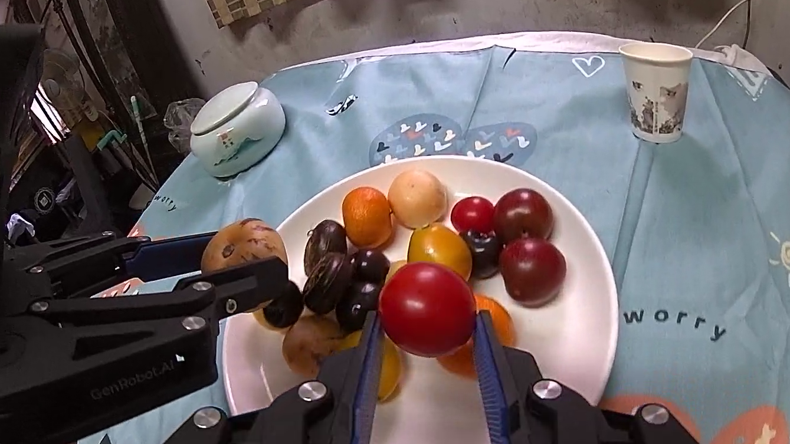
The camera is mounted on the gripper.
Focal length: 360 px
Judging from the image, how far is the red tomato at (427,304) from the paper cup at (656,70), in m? About 0.271 m.
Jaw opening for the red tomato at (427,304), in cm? About 3.1 cm.
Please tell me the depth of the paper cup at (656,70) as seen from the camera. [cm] About 23.3 cm.
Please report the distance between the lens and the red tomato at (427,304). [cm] About 10.9 cm.
